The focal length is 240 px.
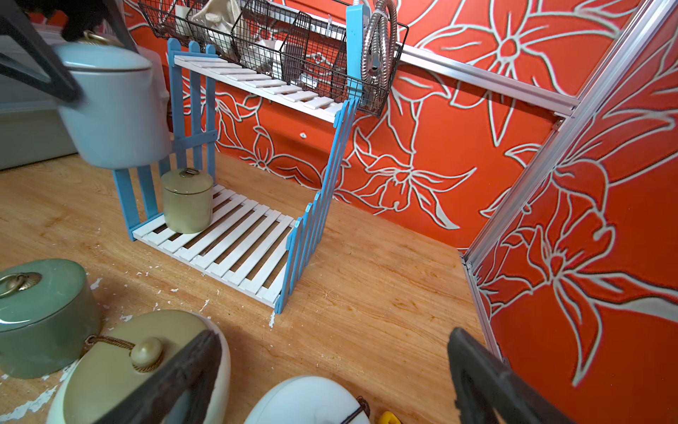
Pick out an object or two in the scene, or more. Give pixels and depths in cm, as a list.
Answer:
- olive canister (188, 200): 39.8 cm
- white canister (304, 400): 19.4 cm

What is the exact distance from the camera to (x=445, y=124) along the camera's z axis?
22.97 inches

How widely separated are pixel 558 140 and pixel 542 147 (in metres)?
0.034

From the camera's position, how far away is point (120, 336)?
20.6cm

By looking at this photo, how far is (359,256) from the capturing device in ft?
1.784

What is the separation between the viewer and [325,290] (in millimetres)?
439

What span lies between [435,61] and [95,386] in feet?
2.217

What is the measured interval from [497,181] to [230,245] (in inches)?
25.48

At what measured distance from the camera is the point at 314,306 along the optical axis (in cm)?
40.6

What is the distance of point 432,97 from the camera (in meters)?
0.568

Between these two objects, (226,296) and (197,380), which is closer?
(197,380)

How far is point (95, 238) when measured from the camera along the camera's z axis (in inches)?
15.63

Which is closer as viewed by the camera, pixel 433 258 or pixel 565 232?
pixel 565 232

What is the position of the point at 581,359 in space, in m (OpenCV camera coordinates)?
(0.367, 0.209, 0.348)

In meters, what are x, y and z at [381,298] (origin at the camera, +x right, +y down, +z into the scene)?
(0.097, 0.166, 0.462)

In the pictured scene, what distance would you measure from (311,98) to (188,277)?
1.138 feet

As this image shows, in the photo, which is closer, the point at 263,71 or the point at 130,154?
the point at 130,154

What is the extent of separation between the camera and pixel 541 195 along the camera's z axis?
1.738 feet
